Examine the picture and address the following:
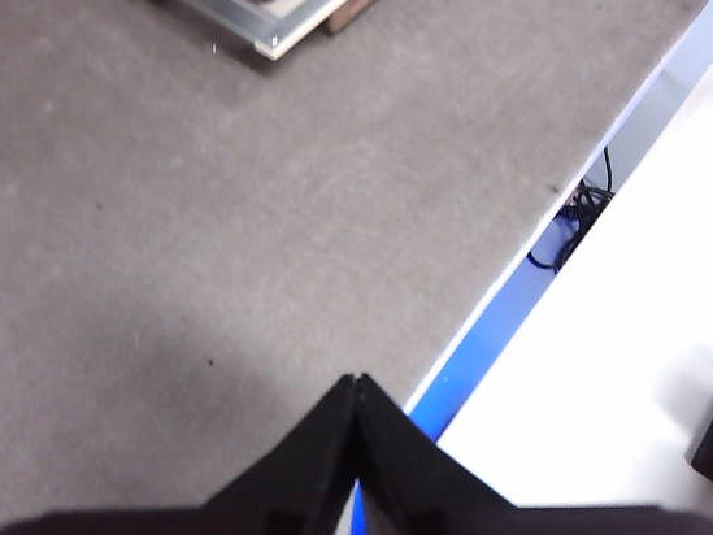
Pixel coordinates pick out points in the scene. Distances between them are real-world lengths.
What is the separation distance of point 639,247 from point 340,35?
293 mm

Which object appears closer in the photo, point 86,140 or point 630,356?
point 630,356

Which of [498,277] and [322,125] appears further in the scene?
[322,125]

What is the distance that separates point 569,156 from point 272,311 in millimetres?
252

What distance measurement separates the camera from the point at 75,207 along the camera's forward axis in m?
0.42

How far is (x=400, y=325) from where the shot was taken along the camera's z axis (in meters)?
0.39

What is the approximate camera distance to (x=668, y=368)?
0.37m

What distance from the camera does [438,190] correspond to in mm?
434

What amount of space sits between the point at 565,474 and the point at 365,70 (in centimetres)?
33.6

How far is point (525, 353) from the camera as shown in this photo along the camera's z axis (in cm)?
37.5

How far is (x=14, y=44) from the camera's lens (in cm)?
49.2

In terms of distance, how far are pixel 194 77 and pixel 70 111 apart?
0.321 ft

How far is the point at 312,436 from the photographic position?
0.10m

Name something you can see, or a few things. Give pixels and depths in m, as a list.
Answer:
- table [190, 222]: 0.418 m

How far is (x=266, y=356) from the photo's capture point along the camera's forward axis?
374mm

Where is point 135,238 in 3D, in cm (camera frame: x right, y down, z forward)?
(-15.4, -2.0, 41.2)

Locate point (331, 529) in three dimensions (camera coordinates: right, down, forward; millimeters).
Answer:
(-4, 42, 93)

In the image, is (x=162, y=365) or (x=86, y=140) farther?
(x=86, y=140)
